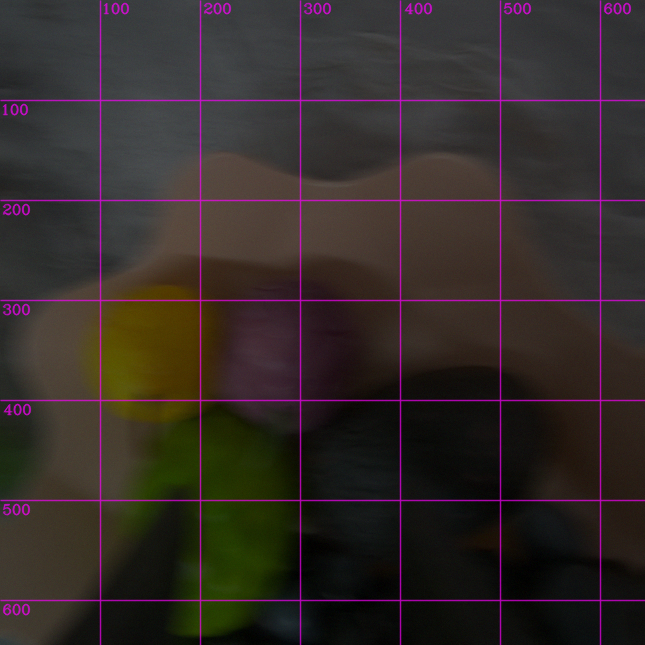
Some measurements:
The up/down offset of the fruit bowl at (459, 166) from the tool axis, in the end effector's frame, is 5.6 centimetres up.
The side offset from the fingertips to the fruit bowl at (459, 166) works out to 5.6 centimetres to the right.
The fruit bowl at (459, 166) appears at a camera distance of 13.1 centimetres.
